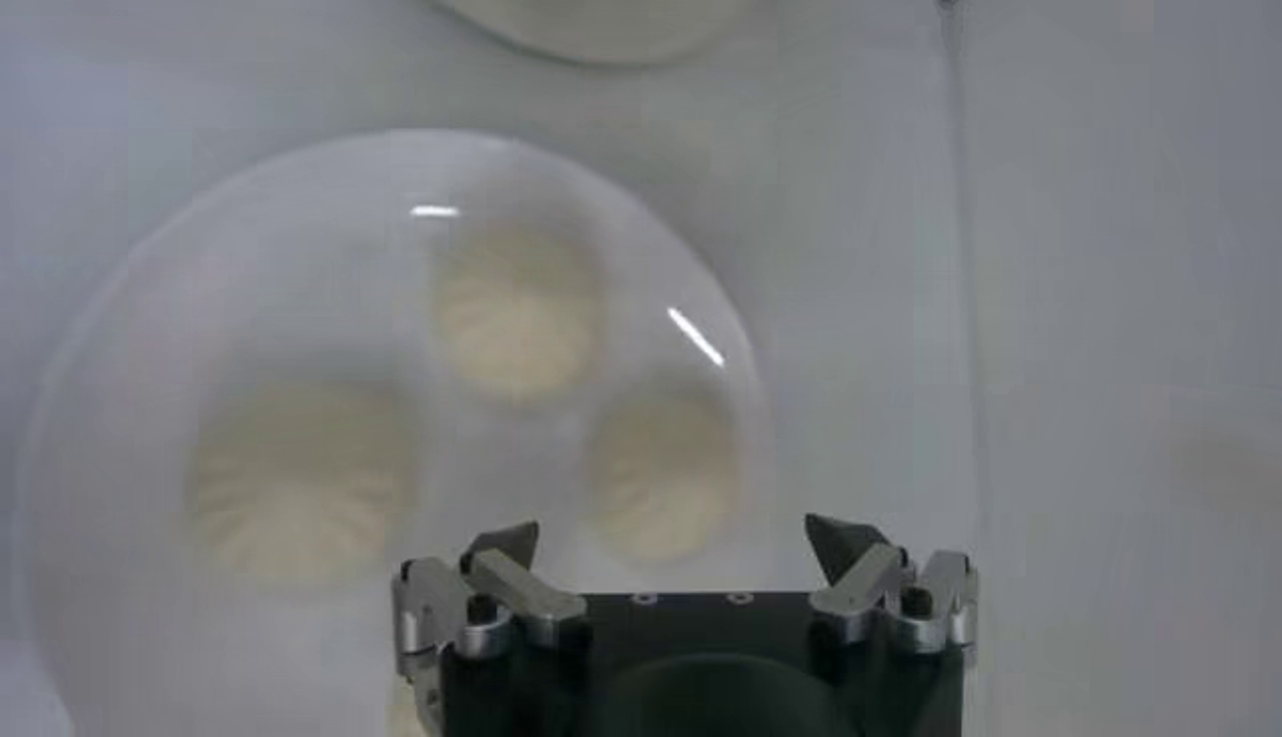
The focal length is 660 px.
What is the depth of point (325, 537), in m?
0.28
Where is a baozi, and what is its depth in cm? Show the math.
Location: (662, 467)
Opposite edges: (663, 393), (663, 561)
Size in the image = 561 - 393 = 168 px
Actual size ~ 8.6 cm
Distance = focal length * actual size / size in the image = 660 * 8.6 / 168 = 33.8 cm
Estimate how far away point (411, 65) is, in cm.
32.1
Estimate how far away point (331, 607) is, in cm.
27.4
